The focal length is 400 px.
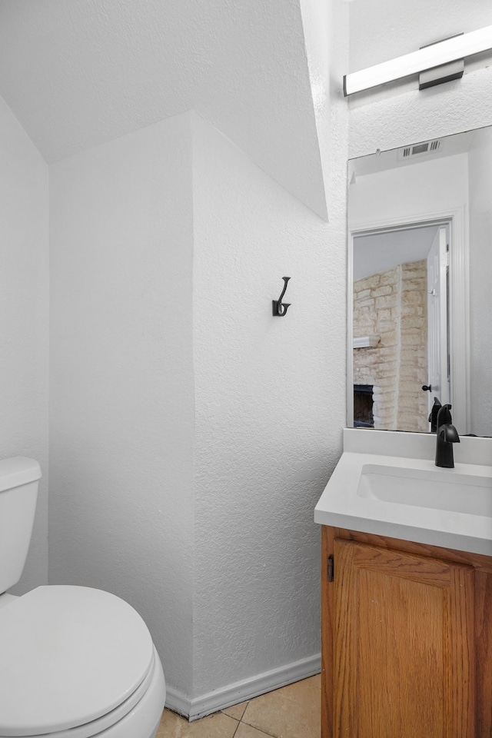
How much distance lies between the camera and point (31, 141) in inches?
60.5

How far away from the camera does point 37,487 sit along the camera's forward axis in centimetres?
129

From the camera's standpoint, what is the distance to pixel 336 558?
0.96 metres

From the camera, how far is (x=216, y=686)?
1.31m

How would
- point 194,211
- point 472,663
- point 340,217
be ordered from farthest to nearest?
point 340,217
point 194,211
point 472,663

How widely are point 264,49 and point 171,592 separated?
1653 millimetres

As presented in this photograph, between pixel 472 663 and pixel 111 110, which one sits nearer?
pixel 472 663

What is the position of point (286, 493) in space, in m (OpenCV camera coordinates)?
(0.14, 0.45, 1.41)

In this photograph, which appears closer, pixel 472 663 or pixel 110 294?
pixel 472 663

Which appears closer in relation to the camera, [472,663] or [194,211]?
[472,663]

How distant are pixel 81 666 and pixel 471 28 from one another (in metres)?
2.20

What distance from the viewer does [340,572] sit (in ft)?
3.14

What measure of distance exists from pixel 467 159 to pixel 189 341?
1.14m

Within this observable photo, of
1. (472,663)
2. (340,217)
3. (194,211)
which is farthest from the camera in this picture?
(340,217)

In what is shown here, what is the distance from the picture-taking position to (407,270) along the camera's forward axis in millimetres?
1417

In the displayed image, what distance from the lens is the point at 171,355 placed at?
4.28 feet

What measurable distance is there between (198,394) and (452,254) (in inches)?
39.0

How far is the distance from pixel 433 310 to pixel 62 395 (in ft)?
4.69

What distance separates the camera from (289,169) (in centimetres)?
133

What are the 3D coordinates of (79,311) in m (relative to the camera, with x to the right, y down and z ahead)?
(-0.64, -0.22, 1.52)

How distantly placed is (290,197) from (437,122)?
0.58 metres

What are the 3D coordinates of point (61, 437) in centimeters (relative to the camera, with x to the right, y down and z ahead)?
(-74, 27, 157)

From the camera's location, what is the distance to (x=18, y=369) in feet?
4.91
